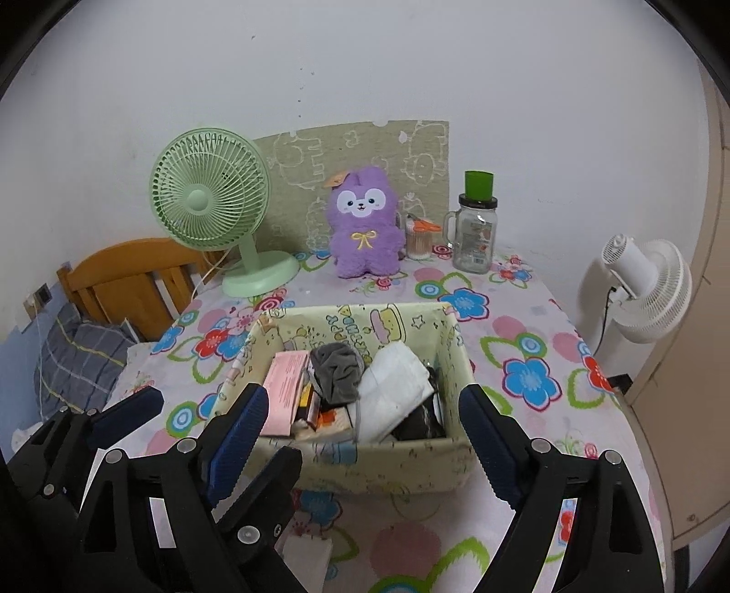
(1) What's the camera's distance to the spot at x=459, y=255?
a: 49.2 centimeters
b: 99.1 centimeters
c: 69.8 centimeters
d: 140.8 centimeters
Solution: a
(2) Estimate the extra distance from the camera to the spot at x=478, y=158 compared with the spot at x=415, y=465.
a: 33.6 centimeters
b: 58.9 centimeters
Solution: a
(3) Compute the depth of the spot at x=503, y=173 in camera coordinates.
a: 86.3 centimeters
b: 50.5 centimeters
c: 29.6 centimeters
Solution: b
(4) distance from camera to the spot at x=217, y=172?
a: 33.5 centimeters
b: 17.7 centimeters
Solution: a
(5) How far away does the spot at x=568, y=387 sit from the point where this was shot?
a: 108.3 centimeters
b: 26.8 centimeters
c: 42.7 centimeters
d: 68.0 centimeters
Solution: b
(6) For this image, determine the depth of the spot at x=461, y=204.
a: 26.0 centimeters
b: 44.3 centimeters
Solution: b
